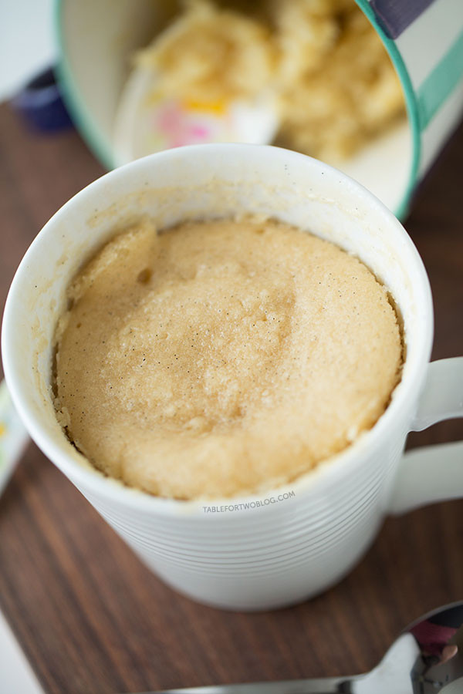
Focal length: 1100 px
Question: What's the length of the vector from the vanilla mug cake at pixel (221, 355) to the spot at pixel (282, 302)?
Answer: roughly 18 mm

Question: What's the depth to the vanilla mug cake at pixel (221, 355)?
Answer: roughly 236 mm

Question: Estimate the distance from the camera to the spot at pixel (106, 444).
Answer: roughly 227 mm

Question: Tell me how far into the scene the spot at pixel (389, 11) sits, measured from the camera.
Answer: roughly 253 mm

